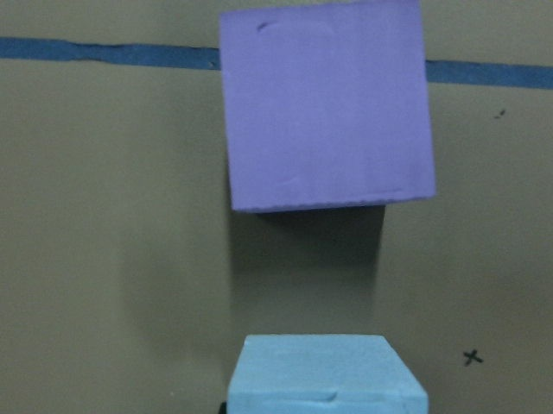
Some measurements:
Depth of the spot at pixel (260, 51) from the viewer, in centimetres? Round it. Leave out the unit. 12
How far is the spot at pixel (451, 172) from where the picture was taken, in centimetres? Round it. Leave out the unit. 17
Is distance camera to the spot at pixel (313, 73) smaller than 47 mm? nope
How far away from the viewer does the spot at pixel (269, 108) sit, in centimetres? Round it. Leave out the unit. 12
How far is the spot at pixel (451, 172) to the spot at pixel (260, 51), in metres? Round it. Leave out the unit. 0.10
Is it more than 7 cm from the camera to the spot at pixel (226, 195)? yep
